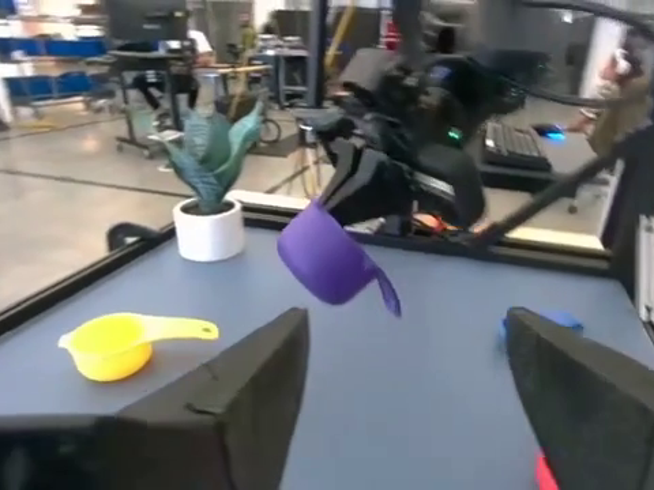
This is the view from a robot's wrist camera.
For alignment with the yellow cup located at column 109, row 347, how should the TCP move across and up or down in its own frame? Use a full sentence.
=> The in-plane displacement from the gripper axis to the yellow cup located at column 109, row 347 amounts to 27 cm to the left and 19 cm down.
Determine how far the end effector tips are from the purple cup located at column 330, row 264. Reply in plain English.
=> Straight-line range from the fingertips to the purple cup located at column 330, row 264: 18 cm.
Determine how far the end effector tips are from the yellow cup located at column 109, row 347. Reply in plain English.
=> Straight-line range from the fingertips to the yellow cup located at column 109, row 347: 44 cm.
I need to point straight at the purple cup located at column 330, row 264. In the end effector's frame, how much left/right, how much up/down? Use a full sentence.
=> To center the purple cup located at column 330, row 264 on the tool axis, the gripper moves 4 cm to the left and 5 cm down.
